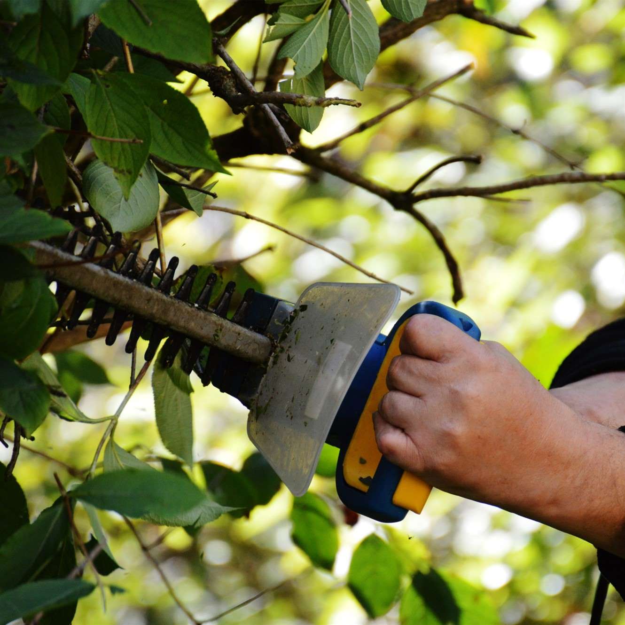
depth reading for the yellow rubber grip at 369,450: 0.712 m
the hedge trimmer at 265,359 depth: 0.712 m
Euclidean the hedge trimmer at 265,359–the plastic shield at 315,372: 0.049 m
